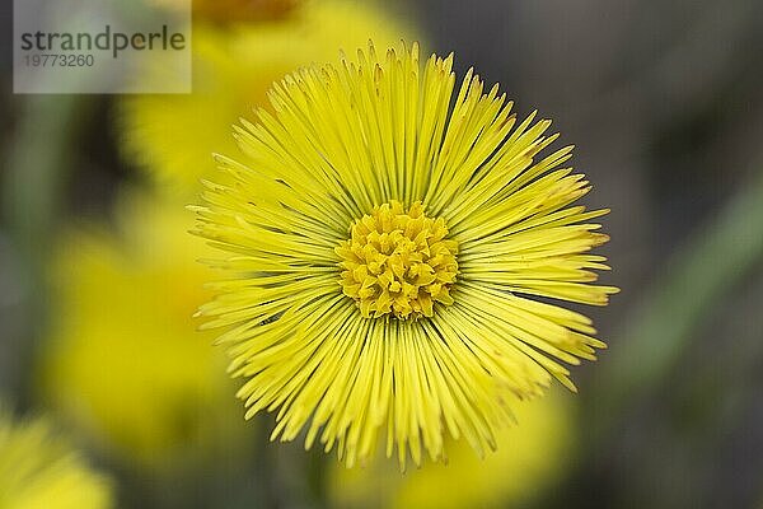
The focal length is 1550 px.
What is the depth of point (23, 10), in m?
0.124
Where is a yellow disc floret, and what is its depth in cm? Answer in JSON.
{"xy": [398, 262], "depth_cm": 9.6}
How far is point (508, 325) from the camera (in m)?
0.091
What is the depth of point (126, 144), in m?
0.127
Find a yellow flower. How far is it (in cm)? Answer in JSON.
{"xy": [398, 260], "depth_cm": 9.6}
